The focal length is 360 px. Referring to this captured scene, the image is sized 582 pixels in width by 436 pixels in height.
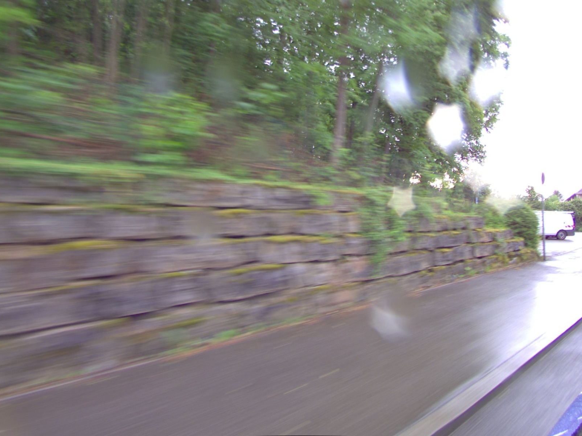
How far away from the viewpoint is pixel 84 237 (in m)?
3.64

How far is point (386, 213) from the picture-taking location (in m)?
6.52

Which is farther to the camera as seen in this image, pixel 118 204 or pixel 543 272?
pixel 543 272

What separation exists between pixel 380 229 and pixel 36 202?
15.9 feet

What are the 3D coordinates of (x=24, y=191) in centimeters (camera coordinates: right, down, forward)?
(-242, -23, 336)

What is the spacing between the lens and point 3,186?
3307 mm

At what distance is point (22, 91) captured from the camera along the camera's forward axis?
12.0 feet

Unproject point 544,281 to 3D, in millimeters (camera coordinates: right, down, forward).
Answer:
(5435, 1302, 7556)

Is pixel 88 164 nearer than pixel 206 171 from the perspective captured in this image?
Yes

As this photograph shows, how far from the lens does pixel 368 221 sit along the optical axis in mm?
6311

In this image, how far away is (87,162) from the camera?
4.11m

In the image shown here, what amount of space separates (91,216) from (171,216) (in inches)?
31.0

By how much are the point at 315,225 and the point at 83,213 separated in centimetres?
307

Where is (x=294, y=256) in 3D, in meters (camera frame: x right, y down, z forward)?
(0.05, 0.52, 5.05)

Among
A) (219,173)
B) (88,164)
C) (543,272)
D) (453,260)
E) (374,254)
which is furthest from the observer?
(543,272)

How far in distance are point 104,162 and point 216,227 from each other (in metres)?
1.50

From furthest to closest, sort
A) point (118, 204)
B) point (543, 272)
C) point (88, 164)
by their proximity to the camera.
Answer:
point (543, 272) > point (88, 164) > point (118, 204)

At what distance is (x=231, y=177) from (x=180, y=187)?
2.34 ft

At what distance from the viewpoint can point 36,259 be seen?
3.17 metres

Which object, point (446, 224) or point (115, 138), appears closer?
point (115, 138)

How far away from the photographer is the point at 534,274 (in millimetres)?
8299

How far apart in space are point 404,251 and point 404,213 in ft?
2.38

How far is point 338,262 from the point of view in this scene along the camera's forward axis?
5720 millimetres
